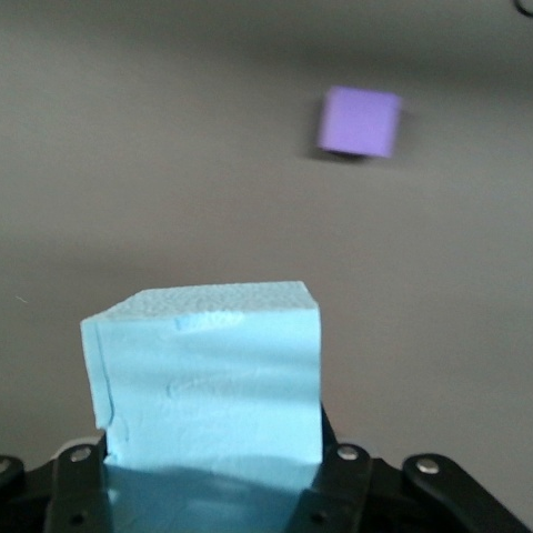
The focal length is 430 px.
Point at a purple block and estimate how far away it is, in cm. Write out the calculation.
Location: (359, 122)
Endpoints: (355, 153), (364, 90)
Span in the image = sqrt((364 - 355)^2 + (153 - 90)^2) = 64 px
True span: about 6.2 cm
Depth = focal length * true span / span in the image = 430 * 6.2 / 64 = 41.7 cm
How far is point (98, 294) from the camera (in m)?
0.550
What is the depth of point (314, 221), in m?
0.516
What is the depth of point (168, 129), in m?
0.499
